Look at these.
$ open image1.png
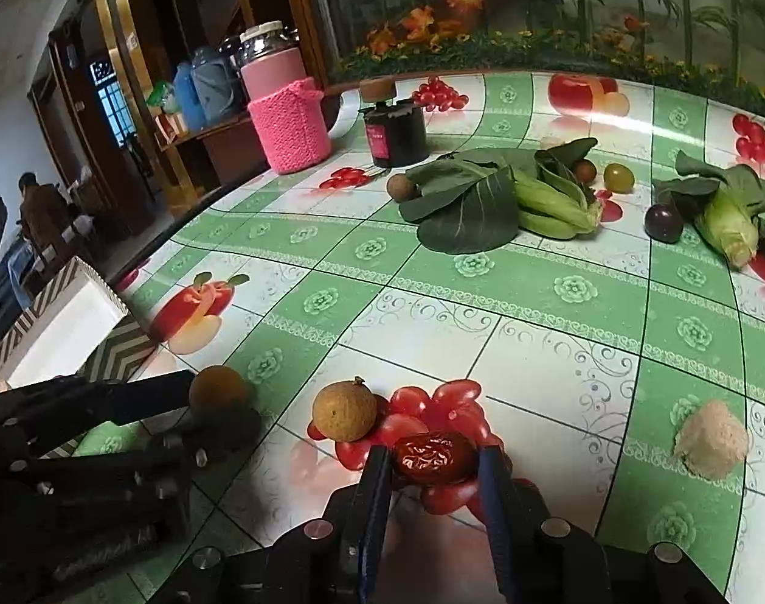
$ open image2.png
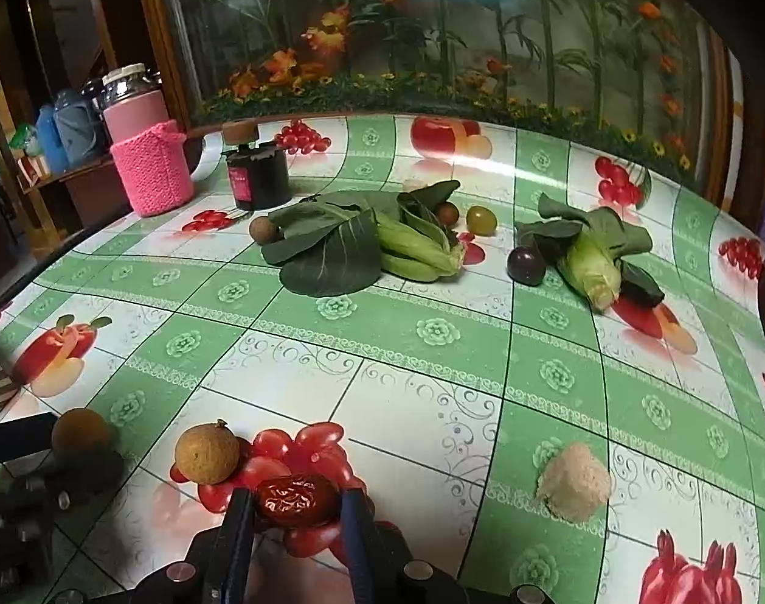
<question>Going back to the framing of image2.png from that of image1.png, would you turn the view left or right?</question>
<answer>right</answer>
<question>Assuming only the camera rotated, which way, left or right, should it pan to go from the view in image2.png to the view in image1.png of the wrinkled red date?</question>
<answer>left</answer>
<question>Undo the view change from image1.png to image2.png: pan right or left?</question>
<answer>left</answer>
